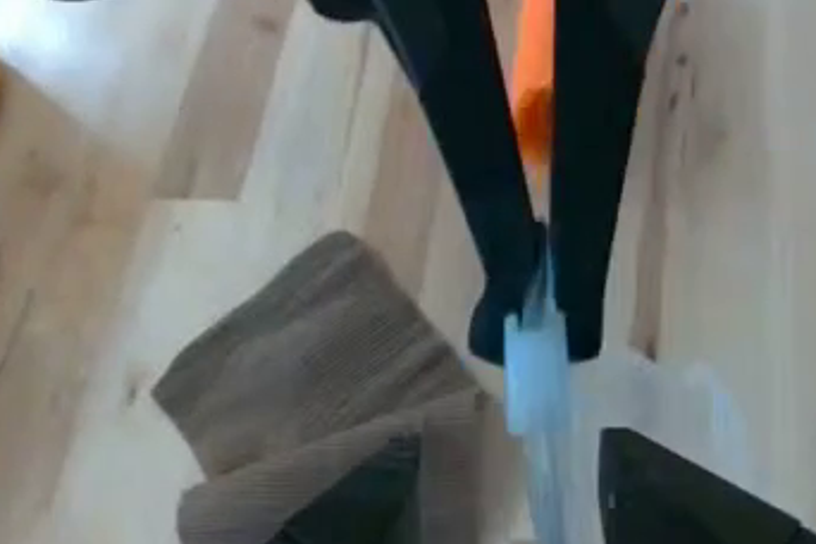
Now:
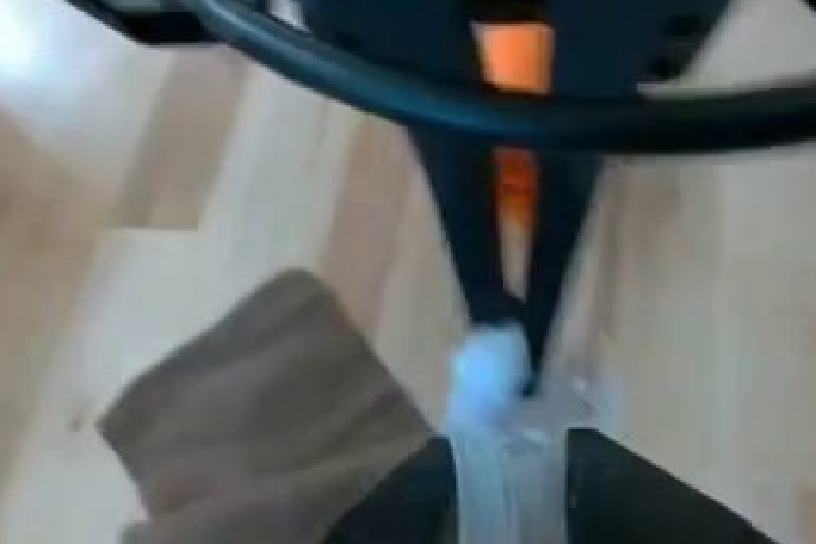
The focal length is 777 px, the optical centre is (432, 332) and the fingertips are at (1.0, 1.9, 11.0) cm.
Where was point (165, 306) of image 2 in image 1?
[213, 274]
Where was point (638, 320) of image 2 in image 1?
[686, 261]
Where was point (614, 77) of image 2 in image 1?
out of view
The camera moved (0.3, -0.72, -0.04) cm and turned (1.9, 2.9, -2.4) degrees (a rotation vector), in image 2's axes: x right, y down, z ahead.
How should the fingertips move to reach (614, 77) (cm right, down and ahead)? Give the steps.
Same point in image 1: out of view, so can't triangulate
Estimated depth: about 12.6 cm
Right of the camera = (x - centre x) * depth / focal length = (614 - 432) * 12.6 / 777 = 3.0 cm
Down from the camera = (y - centre y) * depth / focal length = (77 - 332) * 12.6 / 777 = -4.1 cm
Offset = (right, down, depth) - fingertips = (3.0, -4.1, 12.6) - (1.0, 1.9, 11.0) = (2.0, -6.0, 1.6) cm
Between the fingers? no
